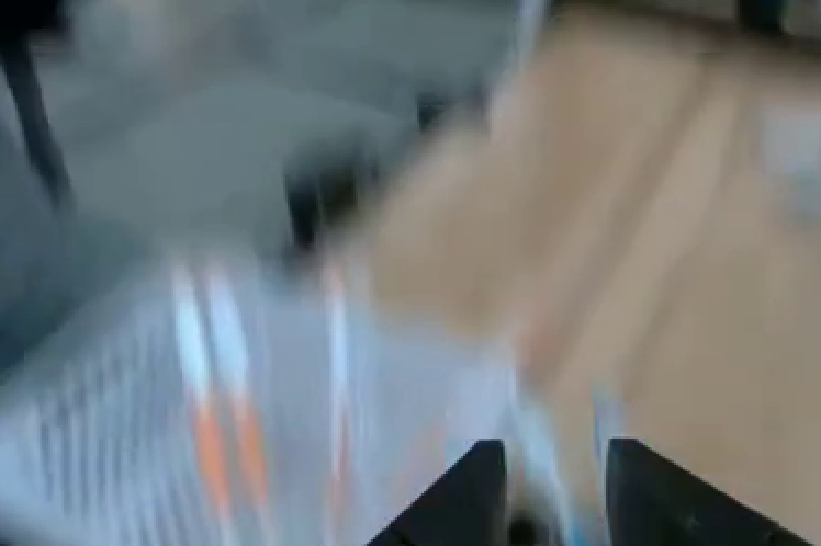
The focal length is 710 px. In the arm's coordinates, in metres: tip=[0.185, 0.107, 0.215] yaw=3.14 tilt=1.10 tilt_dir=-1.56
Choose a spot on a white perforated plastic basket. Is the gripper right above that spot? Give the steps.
White perforated plastic basket: pixel (88, 487)
Where the gripper would land: below the picture
Gap right in the picture: about -0.208 m
Gap up in the picture: about 0.119 m
Picture right, in the arm's axes = (cos(yaw), sin(yaw)) = (cos(3.14), sin(3.14)) = (-1.000, 0.002)
Picture up, in the arm's axes = (-sin(yaw), cos(yaw)) = (-0.002, -1.000)
Move = gap right * picture right + gap up * picture up = -0.208 * (-1.000, 0.002) + 0.119 * (-0.002, -1.000) = (0.208, -0.119) m
Goal = tip + move = (0.185, 0.107) + (0.208, -0.119) = (0.393, -0.012) m
Length of the move = sqrt(0.208^2 + (-0.119)^2) = 0.240 m
Lined up (within 0.02 m)? 0.240 >= 0.02, so no
